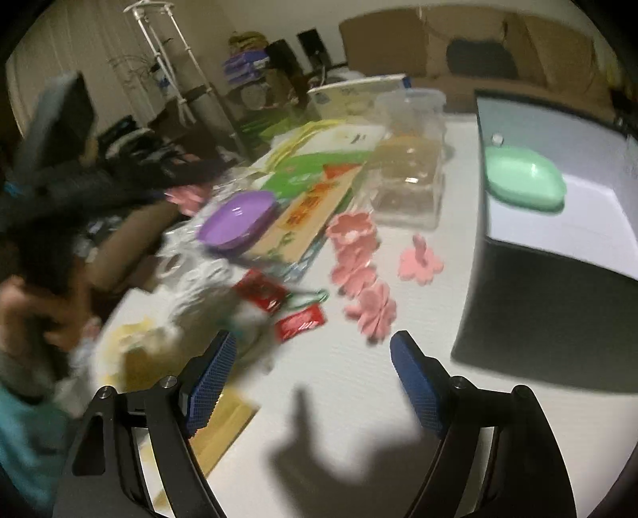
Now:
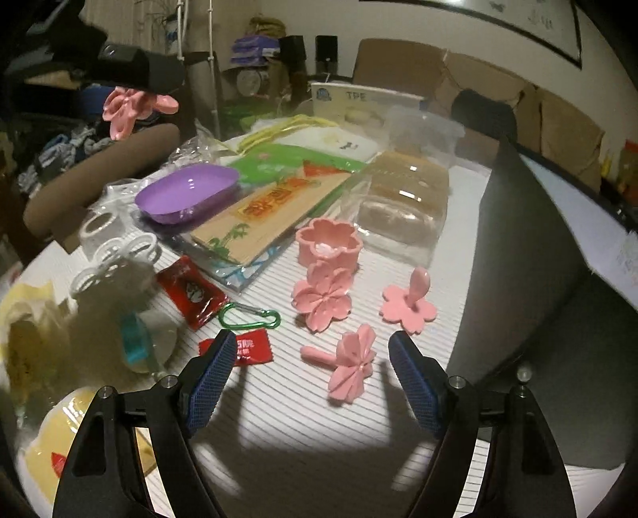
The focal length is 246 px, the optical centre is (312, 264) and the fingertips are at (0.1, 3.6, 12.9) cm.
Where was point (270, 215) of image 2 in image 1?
[307, 220]
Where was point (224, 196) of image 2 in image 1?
[269, 214]
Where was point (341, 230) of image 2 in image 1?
[360, 218]
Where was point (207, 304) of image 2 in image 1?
[276, 297]
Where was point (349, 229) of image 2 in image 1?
[365, 216]
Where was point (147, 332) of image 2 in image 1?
[238, 327]
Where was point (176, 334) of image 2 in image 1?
[258, 323]
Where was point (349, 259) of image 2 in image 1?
[366, 239]
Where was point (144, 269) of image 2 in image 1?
[224, 285]
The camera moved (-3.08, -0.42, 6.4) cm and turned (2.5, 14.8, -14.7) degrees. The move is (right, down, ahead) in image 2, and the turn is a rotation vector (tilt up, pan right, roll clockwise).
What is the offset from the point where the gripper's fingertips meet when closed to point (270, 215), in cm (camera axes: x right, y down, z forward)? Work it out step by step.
In image 1: (307, 220)
Lens distortion: small
Corrected for the turn = (307, 220) rotated by (-2.5, -14.8, 14.7) degrees = (253, 222)
Disparity in x = 253 - 270 = -17 px
Pixels from centre = 253 - 312 = -59 px
Depth = (focal length * move right - pixels from centre * move ahead) / disparity = (246 * (-3.08) - (-59) * 6.4) / (-17) = (-757.68 - (-377.6)) / (-17) = -380.08 / (-17) = 22.4 cm
Right of the camera: about -4.0 cm
Down from the camera: about -4.6 cm
Offset = (right, down, depth) - fingertips = (-4.0, -4.6, 22.4) - (0.1, 3.6, 12.9) = (-4.1, -8.2, 9.5) cm
Between the fingers? no
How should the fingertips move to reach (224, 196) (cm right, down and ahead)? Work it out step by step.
In image 1: (269, 214)
Lens distortion: too large to triangulate
Depth by eye: about 23.7 cm
Right of the camera: about -9.2 cm
Down from the camera: about -7.1 cm
Offset = (right, down, depth) - fingertips = (-9.2, -7.1, 23.7) - (0.1, 3.6, 12.9) = (-9.3, -10.7, 10.8) cm
Between the fingers? no
